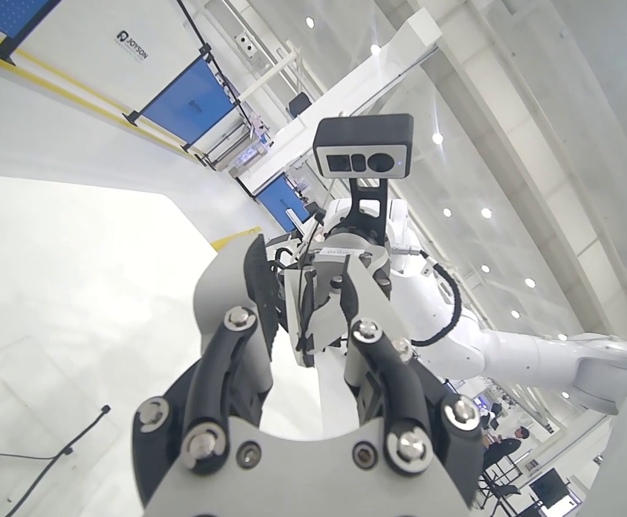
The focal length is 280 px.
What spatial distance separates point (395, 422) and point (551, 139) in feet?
16.76

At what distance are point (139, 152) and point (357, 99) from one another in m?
3.00

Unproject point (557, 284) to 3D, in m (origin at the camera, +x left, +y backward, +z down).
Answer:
(-4.315, -4.789, 0.458)

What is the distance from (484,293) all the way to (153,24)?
685.1 cm

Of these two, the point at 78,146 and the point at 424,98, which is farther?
the point at 424,98

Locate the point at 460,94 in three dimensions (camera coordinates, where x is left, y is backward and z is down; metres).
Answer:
(-2.199, -4.112, -2.471)

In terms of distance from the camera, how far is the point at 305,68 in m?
4.96

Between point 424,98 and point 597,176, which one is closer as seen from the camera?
point 597,176

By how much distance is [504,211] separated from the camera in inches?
188.30

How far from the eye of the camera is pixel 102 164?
1.82 metres

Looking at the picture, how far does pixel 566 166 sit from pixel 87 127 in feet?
18.09

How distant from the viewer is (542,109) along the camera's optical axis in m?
3.50

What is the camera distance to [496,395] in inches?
193.85

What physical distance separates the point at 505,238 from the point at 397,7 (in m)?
4.18

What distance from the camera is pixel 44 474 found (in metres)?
0.15

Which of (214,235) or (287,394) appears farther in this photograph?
(214,235)

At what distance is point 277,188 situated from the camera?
4.63 meters

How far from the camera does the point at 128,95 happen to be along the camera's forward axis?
94.88 inches

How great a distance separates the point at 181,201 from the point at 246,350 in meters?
2.84

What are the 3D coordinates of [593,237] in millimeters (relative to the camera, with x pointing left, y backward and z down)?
(-4136, -3924, -306)

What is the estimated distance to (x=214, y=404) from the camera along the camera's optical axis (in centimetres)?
6.5

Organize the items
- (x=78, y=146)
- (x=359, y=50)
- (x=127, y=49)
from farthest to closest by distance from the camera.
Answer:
(x=359, y=50) → (x=127, y=49) → (x=78, y=146)

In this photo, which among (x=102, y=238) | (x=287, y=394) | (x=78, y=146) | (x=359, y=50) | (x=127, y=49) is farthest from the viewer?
(x=359, y=50)
